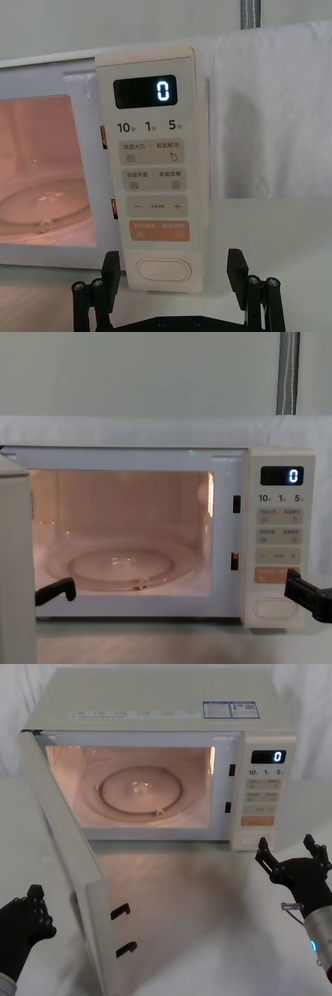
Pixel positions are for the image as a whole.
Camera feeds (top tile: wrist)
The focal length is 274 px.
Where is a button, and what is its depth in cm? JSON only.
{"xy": [162, 270], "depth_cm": 27.7}
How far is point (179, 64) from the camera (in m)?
0.209
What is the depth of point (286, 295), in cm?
28.7
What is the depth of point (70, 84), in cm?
22.8
